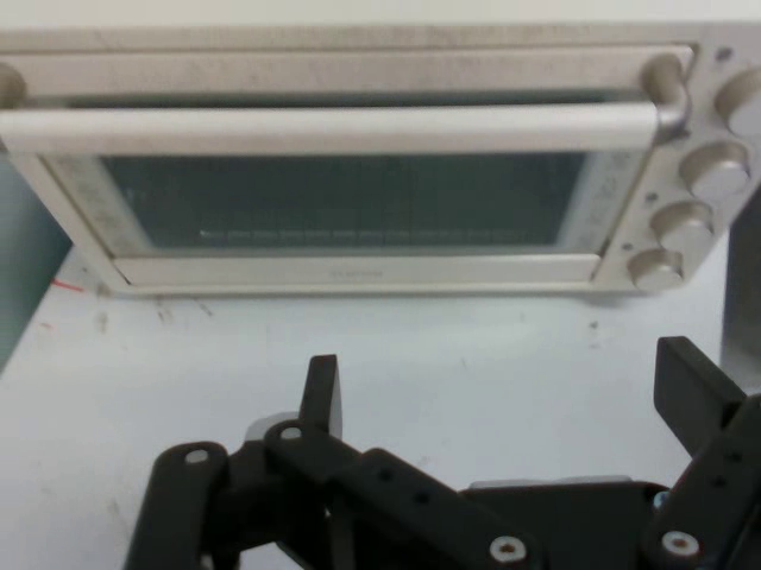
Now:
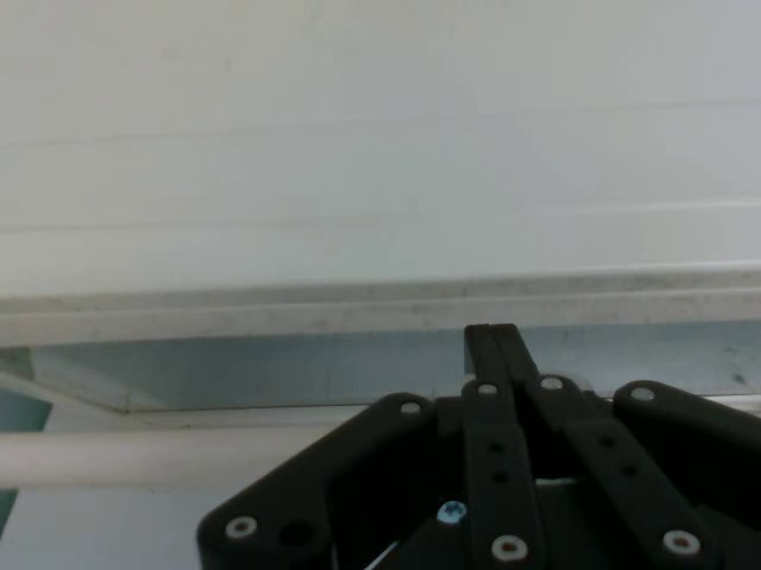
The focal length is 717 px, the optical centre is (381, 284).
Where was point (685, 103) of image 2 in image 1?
out of view
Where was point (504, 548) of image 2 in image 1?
on the gripper
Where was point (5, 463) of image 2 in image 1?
[82, 128]
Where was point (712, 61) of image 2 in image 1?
out of view
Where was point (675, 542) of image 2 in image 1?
on the gripper
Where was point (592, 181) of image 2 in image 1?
out of view
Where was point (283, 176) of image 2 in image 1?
out of view
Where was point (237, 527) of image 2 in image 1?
on the gripper
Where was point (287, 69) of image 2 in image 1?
out of view
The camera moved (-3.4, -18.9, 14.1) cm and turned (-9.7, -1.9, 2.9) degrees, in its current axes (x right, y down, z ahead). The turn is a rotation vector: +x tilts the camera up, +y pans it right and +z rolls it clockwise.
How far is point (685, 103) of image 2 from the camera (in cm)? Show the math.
In image 1: out of view, so can't triangulate
Depth ≈ 20.9 cm
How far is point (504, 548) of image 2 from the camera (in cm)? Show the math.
In image 1: it moves with the camera, so can't triangulate
Depth ≈ 9.3 cm
